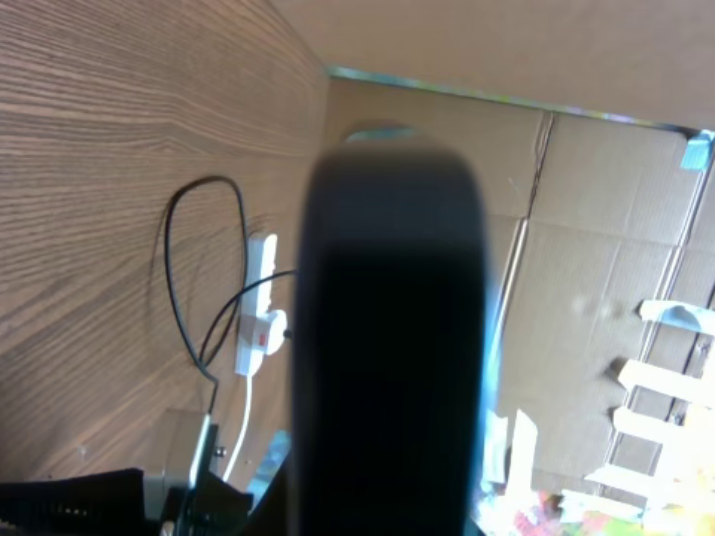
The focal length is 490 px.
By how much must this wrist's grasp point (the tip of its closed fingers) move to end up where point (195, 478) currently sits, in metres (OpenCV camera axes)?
(-0.070, 0.063, 0.125)

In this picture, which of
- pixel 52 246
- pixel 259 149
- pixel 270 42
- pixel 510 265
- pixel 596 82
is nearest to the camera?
pixel 52 246

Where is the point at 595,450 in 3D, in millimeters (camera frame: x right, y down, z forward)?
(525, 404, 1082)

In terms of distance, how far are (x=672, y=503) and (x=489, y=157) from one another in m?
0.876

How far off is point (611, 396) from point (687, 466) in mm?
236

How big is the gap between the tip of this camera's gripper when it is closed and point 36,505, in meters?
0.243

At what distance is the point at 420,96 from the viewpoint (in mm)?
968

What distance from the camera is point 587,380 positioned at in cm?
105.0

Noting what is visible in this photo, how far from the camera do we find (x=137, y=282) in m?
0.375

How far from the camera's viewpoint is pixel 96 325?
0.328 metres

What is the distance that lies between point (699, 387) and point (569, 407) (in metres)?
0.262

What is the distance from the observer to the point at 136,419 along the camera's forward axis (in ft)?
1.351

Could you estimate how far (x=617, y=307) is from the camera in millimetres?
1012

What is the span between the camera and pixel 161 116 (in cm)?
36.3

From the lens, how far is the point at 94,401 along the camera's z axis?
344mm

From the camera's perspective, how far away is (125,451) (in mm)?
404

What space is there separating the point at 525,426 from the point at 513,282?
333 millimetres

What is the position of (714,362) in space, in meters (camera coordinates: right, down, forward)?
(0.736, 0.195, 1.017)

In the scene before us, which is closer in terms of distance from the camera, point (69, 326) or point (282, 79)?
point (69, 326)

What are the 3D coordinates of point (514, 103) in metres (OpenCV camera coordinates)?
(0.305, -0.321, 0.951)

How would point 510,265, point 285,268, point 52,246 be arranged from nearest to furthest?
point 52,246 → point 285,268 → point 510,265

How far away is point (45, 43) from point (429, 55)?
601mm

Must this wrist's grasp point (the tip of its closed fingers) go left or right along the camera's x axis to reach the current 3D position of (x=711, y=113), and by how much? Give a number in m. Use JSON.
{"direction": "right", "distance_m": 0.582}

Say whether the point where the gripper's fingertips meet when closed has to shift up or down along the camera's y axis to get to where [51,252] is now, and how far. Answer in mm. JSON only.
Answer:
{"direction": "up", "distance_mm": 43}

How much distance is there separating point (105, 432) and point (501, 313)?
83.8 centimetres

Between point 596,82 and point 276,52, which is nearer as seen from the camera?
point 276,52

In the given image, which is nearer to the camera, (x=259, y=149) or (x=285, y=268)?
(x=259, y=149)
